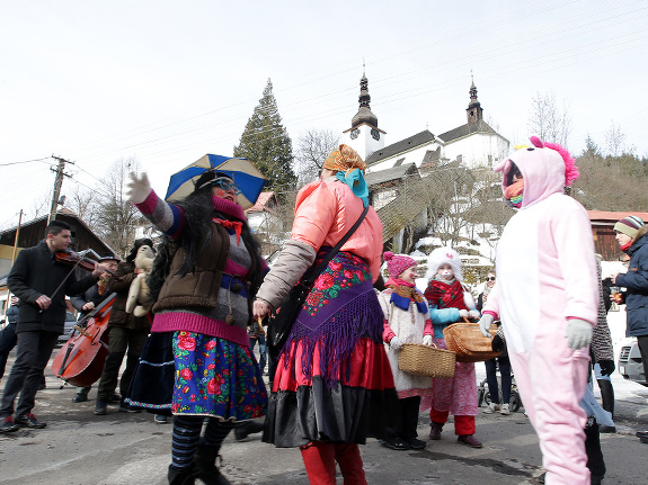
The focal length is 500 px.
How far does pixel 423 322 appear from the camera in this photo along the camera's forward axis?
4.55 m

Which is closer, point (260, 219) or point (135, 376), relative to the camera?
point (135, 376)

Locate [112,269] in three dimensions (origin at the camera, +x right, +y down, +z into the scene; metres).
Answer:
(-2.47, 0.32, 5.95)

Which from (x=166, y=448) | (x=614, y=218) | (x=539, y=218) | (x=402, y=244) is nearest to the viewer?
(x=539, y=218)

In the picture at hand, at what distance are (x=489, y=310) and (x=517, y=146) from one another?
103 centimetres

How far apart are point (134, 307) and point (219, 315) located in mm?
3556

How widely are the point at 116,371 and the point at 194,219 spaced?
4.11m

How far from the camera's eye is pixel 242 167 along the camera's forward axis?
147 inches

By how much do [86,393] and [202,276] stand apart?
5125 millimetres

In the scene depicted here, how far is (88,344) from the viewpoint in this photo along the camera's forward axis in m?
6.06

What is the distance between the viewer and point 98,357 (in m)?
6.14

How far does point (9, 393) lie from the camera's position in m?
4.72

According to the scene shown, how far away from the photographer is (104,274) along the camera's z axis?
5459 millimetres

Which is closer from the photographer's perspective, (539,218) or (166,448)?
(539,218)

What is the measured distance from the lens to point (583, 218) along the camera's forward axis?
2.44 meters

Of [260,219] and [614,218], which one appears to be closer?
[614,218]

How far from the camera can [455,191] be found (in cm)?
3493

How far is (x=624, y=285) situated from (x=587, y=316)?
9.81 ft

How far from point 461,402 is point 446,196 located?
31.4 metres

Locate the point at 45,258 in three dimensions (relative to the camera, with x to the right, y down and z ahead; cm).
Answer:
(-279, 16, 514)

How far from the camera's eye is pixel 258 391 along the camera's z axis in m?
2.74

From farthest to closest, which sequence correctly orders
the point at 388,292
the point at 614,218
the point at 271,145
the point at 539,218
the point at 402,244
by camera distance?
1. the point at 271,145
2. the point at 402,244
3. the point at 614,218
4. the point at 388,292
5. the point at 539,218

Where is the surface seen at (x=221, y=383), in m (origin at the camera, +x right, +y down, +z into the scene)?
(-0.52, 0.72, 2.57)
